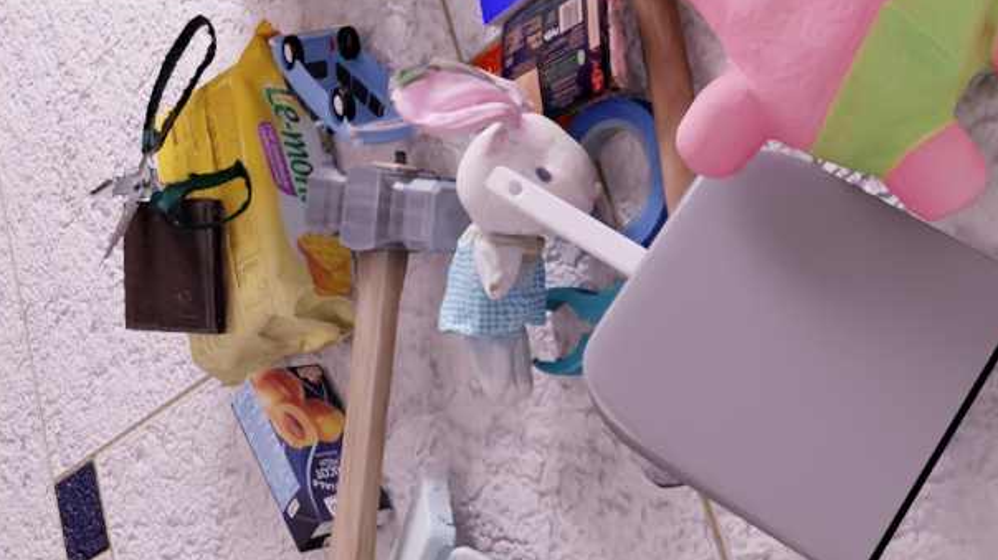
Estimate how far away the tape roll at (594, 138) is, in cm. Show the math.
Opposite edges: (589, 104), (657, 234)
Actual size ≈ 8.5 cm
Size in pixels = √((657 − 589)² + (234 − 104)²) = 147 px
Focal length ≈ 1520 px
Depth = focal length × actual size ÷ size in pixels = 1520 × 8.5 ÷ 147 = 87.9 cm
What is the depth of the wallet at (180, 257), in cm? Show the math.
Opposite edges: (190, 198), (190, 334)
Actual size ≈ 9.9 cm
Size in pixels = 334 − 198 = 136 px
Depth = focal length × actual size ÷ size in pixels = 1520 × 9.9 ÷ 136 = 110.6 cm
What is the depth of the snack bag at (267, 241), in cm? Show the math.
Opposite edges: (262, 20), (318, 351)
Actual size ≈ 24.8 cm
Size in pixels = √((318 − 262)² + (351 − 20)²) = 336 px
Depth = focal length × actual size ÷ size in pixels = 1520 × 24.8 ÷ 336 = 112.2 cm
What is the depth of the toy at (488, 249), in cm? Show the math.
Opposite edges: (449, 60), (521, 394)
Actual size ≈ 19.5 cm
Size in pixels = √((521 − 449)² + (394 − 60)²) = 342 px
Depth = focal length × actual size ÷ size in pixels = 1520 × 19.5 ÷ 342 = 86.7 cm
